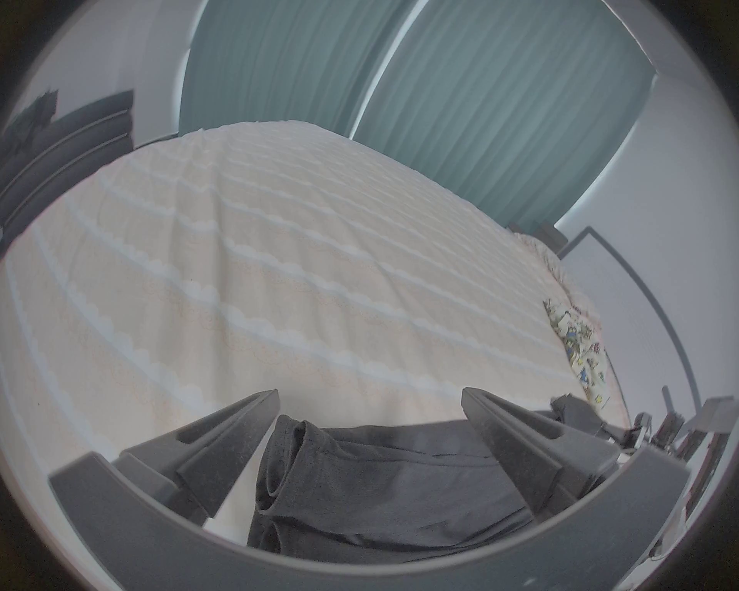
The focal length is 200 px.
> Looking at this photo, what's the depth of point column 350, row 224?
Roughly 12.5 inches.
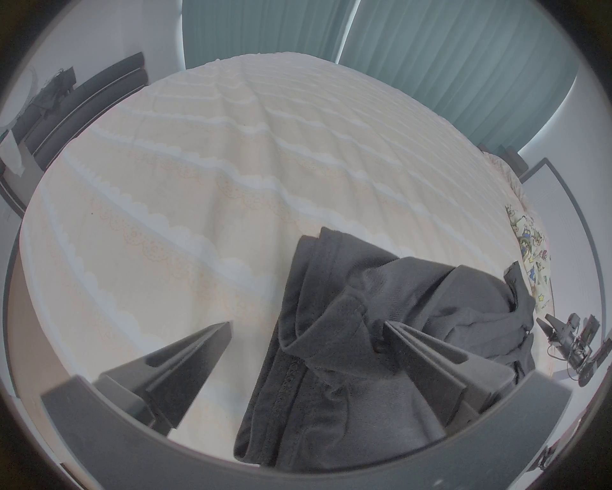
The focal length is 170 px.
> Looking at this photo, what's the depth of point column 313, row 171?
Roughly 6.5 inches.
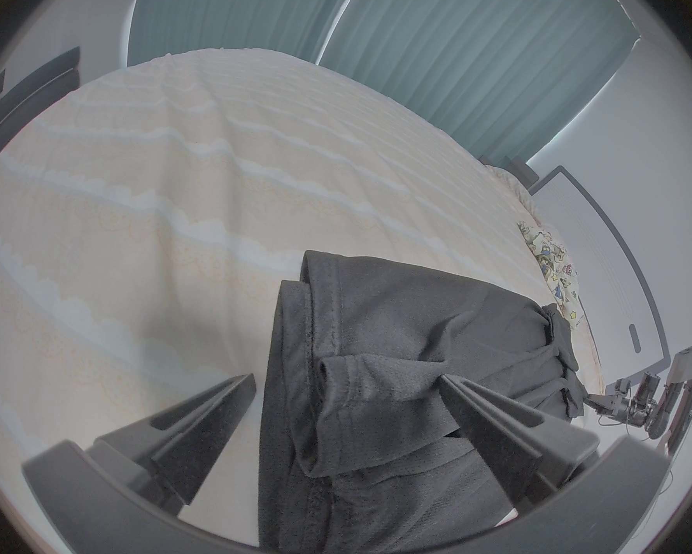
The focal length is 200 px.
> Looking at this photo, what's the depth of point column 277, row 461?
Roughly 2.4 inches.
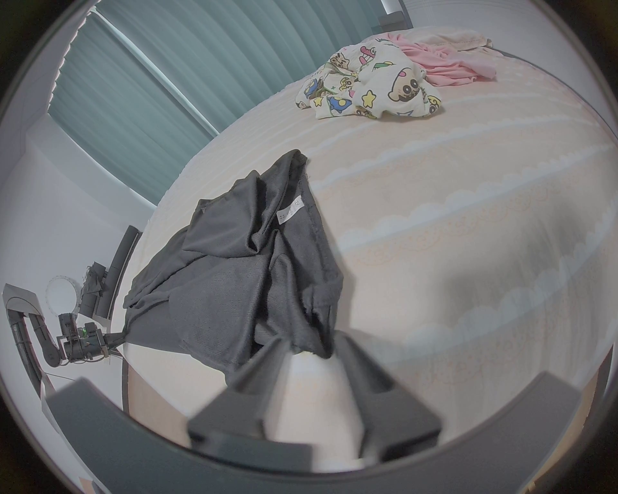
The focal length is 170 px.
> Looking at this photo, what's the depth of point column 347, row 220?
Roughly 5.2 inches.
